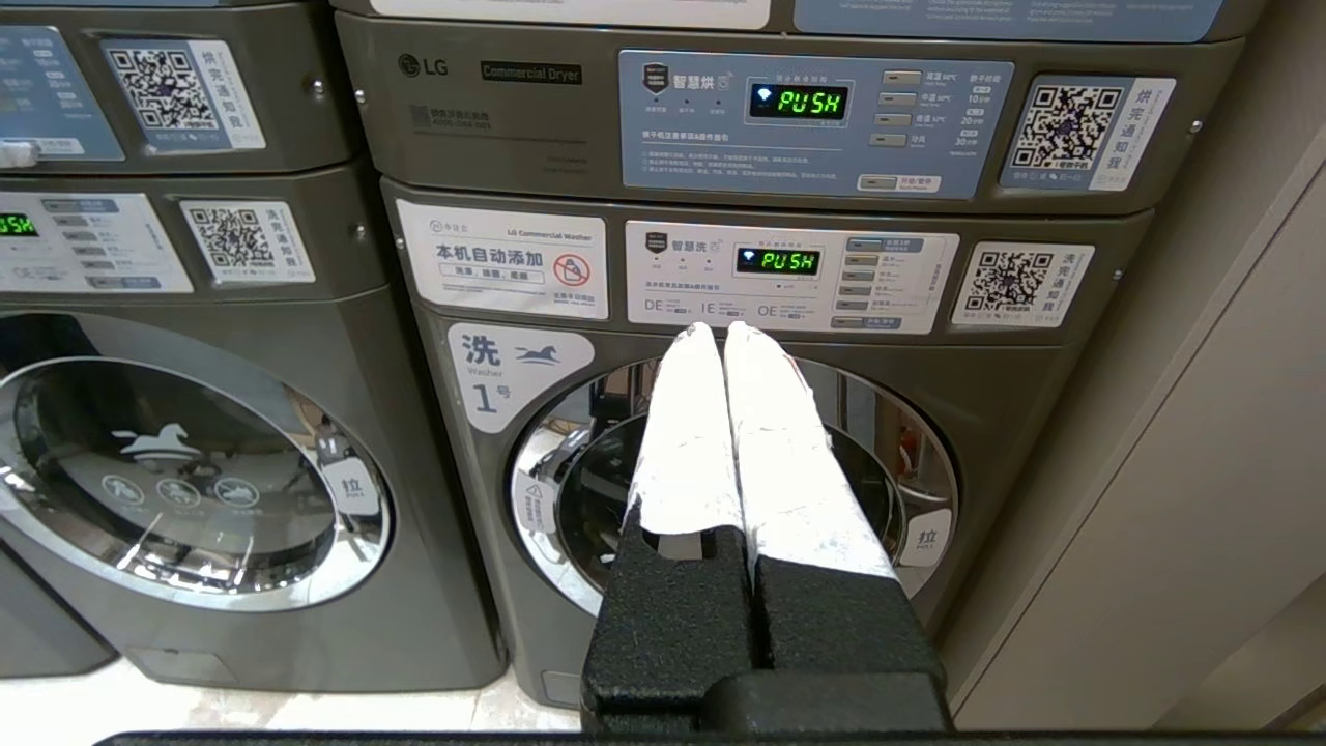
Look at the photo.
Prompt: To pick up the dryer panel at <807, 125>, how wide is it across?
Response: 10.2 cm

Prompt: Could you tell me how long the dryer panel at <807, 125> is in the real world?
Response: 27.8 cm

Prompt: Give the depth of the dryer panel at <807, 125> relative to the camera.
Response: 50.1 cm

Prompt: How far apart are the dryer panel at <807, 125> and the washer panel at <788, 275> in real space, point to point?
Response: 13.1 cm

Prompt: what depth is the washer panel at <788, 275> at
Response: 58.7 cm

